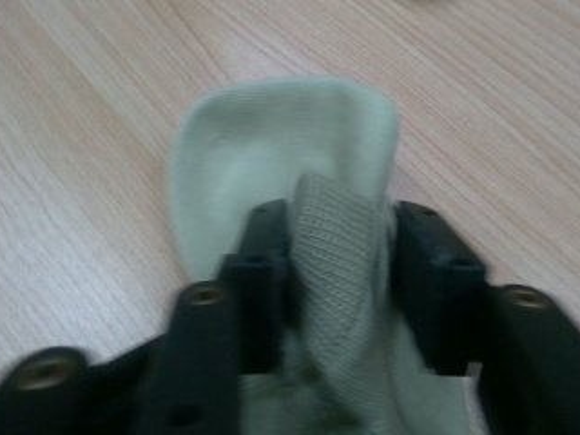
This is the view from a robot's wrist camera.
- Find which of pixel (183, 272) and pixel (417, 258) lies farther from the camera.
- Of the pair pixel (183, 272) and pixel (417, 258), the one farther out is pixel (183, 272).
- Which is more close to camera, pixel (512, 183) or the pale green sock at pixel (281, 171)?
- In the depth comparison of pixel (512, 183) and the pale green sock at pixel (281, 171), the closer one is the pale green sock at pixel (281, 171).
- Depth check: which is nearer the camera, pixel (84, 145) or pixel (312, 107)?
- Between pixel (84, 145) and pixel (312, 107), the lens is nearest to pixel (312, 107).
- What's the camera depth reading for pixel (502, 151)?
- In this image, the depth of pixel (502, 151) is roughly 13.3 centimeters.
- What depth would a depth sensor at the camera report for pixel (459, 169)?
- Pixel (459, 169) is at a depth of 12.9 centimeters.
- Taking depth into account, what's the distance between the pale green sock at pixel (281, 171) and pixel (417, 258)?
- As the crow flies, the pale green sock at pixel (281, 171) to pixel (417, 258) is 4.3 centimeters.
